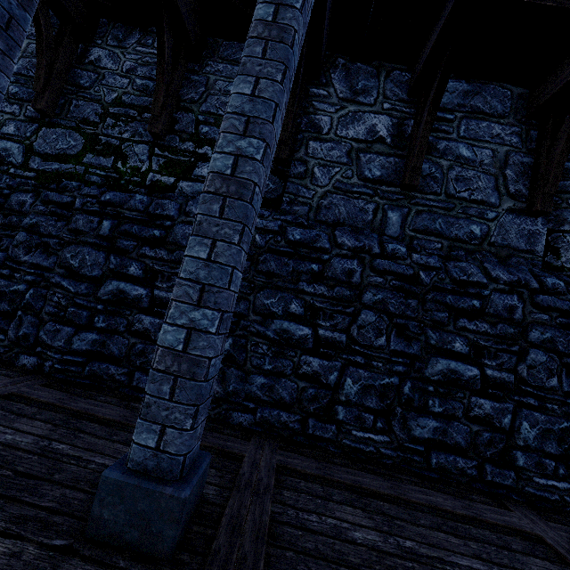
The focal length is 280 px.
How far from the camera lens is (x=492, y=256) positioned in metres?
4.29

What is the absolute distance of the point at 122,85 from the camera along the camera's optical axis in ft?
16.3

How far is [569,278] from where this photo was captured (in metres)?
4.22

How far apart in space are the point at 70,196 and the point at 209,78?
306 cm

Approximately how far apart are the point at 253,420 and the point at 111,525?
2.08 metres

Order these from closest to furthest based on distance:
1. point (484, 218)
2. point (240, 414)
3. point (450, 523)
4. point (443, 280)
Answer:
point (450, 523)
point (240, 414)
point (443, 280)
point (484, 218)

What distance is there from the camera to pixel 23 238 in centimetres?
442

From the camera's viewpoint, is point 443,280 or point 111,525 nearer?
point 111,525

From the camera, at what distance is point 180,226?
423 cm

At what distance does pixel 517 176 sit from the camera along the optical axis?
4.41 meters

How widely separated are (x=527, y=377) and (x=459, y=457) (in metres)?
1.36

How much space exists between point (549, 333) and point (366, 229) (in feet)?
9.01

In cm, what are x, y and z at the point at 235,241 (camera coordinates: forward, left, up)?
(193, 33, 29)

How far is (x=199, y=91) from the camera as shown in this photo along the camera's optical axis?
4902 millimetres

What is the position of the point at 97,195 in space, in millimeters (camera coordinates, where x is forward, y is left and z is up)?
(4531, 2981, 1423)

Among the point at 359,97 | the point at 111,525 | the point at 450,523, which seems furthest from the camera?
the point at 359,97

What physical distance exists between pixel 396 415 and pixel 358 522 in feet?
4.99

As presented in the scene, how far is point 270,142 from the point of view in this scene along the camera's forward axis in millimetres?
2062

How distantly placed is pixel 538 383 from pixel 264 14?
494 centimetres

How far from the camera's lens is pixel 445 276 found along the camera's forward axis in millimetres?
4031

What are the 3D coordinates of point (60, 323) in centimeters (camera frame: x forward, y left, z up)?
(397, 313, -54)

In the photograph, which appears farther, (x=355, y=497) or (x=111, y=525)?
(x=355, y=497)

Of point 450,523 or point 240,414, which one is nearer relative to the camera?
point 450,523
